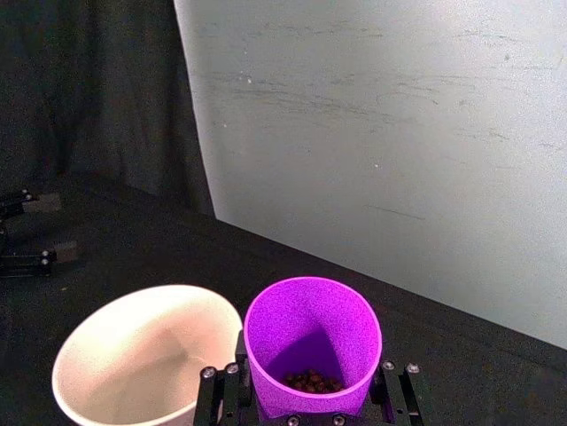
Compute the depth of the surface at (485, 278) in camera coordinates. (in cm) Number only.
67.0
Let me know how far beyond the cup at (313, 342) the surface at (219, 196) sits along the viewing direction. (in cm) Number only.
85.0
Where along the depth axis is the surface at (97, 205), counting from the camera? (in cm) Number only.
63.9
